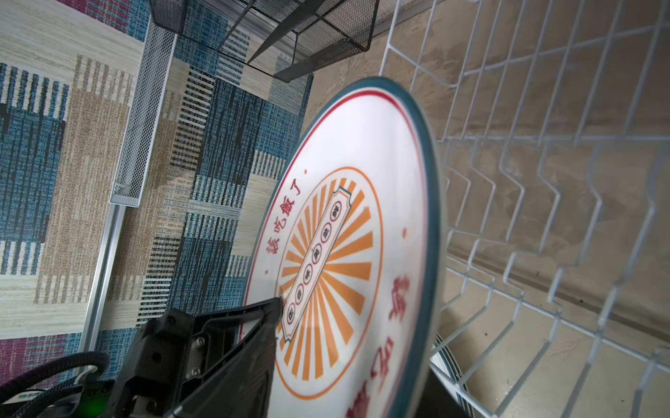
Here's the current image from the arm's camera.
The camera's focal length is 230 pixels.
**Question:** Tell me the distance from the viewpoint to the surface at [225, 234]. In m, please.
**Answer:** 0.732 meters

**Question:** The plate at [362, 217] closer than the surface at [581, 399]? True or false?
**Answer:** true

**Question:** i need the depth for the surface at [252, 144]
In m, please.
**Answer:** 0.720 meters

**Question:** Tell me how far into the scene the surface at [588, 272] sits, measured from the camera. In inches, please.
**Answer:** 8.0 inches

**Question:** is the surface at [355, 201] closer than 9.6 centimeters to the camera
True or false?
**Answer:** false

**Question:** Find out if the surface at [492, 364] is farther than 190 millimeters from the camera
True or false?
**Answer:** true

